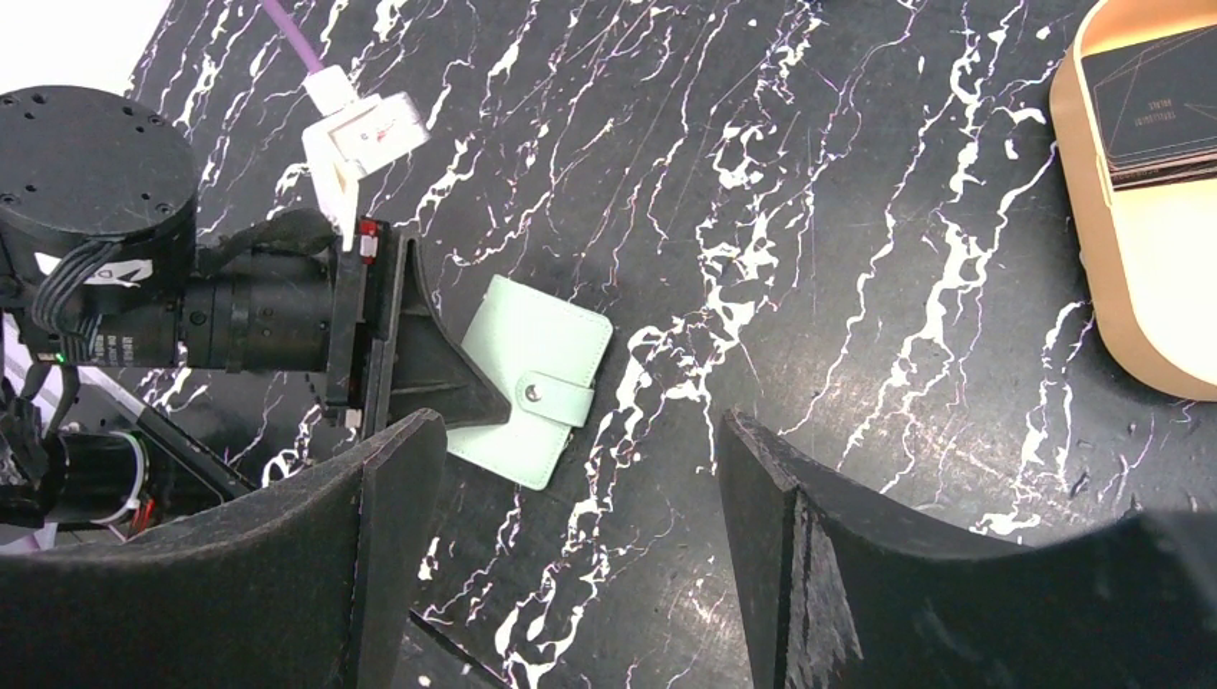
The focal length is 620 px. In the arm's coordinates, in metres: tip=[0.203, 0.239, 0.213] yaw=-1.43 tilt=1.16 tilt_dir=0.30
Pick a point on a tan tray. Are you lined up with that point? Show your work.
Tan tray: pixel (1147, 228)
Where the gripper would land, going straight down: (720, 473)
Gap right in the image ≈ 0.208 m
Gap up in the image ≈ 0.105 m
Image right, in the arm's axes = (cos(yaw), sin(yaw)) = (cos(-1.43), sin(-1.43)) = (0.140, -0.990)
Image up, in the arm's axes = (-sin(yaw), cos(yaw)) = (0.990, 0.140)
Move = gap right · image right + gap up · image up = 0.208 · (0.140, -0.990) + 0.105 · (0.990, 0.140) = (0.133, -0.191) m
New position = tip + move = (0.203, 0.239) + (0.133, -0.191) = (0.336, 0.048) m
Length of the move = √(0.133² + (-0.191)²) = 0.233 m
Lined up (within 0.02 m)? 0.233 ≥ 0.02, so no
